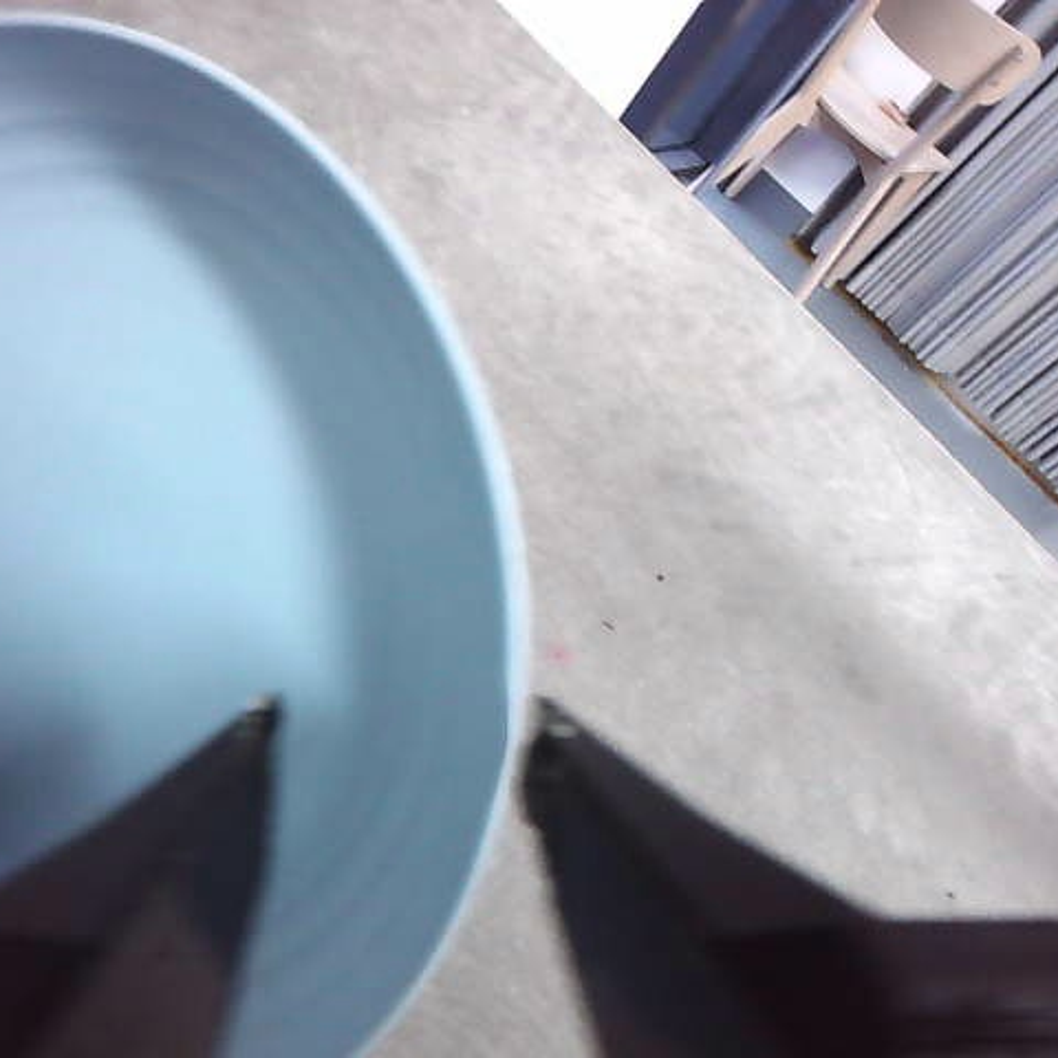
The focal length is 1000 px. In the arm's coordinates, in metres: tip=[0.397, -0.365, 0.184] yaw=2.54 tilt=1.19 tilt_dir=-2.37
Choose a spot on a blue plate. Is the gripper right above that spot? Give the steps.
Blue plate: pixel (82, 488)
Where the gripper would land: below the image
Offset right in the image ≈ -0.048 m
Offset up in the image ≈ 0.070 m
Image right, in the arm's axes = (cos(yaw), sin(yaw)) = (cos(2.54), sin(2.54)) = (-0.824, 0.566)
Image up, in the arm's axes = (-sin(yaw), cos(yaw)) = (-0.566, -0.824)
Move = offset right × image right + offset up × image up = -0.048 × (-0.824, 0.566) + 0.070 × (-0.566, -0.824) = (0.000, -0.085) m
Target = tip + move = (0.397, -0.365) + (0.000, -0.085) = (0.397, -0.450) m
Distance to move = √(0.000² + (-0.085)²) = 0.085 m
Lined up (within 0.02 m)? 0.085 ≥ 0.02, so no
